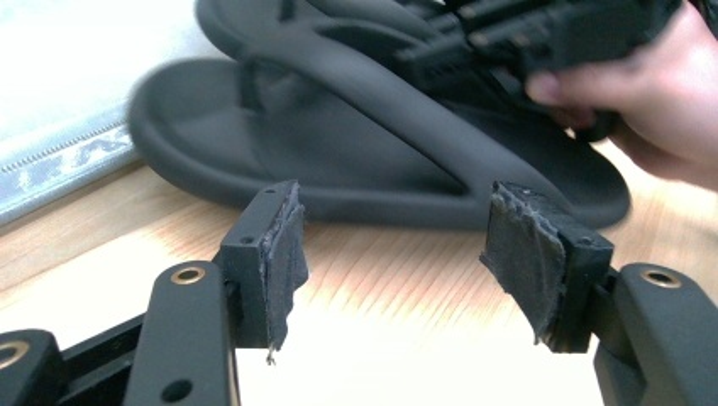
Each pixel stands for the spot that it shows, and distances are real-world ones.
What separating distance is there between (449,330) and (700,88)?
182 mm

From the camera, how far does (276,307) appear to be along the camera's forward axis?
0.268 feet

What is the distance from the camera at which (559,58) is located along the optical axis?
7.16 inches

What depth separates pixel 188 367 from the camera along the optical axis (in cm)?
5.0

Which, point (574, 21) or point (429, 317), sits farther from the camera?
point (429, 317)

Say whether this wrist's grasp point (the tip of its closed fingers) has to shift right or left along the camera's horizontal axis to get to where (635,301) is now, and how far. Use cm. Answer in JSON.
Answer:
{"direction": "right", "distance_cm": 3.7}

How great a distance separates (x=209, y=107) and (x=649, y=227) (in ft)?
1.199

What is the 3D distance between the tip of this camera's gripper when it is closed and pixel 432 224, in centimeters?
7.2

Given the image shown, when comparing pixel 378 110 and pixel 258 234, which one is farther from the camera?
pixel 378 110

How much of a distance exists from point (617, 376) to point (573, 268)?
0.065ft

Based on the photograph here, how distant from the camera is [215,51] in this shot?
0.281 meters

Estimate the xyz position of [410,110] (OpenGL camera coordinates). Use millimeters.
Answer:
(24, 42, -168)

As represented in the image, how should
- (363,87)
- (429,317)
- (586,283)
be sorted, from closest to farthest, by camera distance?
(586,283) < (363,87) < (429,317)

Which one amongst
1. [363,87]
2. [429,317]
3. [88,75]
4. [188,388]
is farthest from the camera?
[88,75]

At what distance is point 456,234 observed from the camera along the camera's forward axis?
25.2 cm

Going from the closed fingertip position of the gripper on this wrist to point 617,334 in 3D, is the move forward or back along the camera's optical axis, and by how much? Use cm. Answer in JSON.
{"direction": "back", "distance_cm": 4.4}

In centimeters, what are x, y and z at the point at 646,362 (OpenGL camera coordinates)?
(4.3, -2.4, -5.5)

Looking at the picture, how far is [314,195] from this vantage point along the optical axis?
18.0cm

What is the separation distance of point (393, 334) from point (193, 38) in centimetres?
26.2

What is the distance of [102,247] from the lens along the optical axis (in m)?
0.181

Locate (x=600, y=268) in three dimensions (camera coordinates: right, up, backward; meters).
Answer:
(0.048, -0.013, -0.073)

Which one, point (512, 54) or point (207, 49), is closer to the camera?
point (512, 54)

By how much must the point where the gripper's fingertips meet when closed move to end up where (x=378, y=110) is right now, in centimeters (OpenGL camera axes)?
(-0.1, 4.4, -5.7)

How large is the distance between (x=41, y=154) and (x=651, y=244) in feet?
1.425

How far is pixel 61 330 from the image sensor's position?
0.158m

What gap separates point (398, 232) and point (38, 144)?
210mm

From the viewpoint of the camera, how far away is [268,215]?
0.085 m
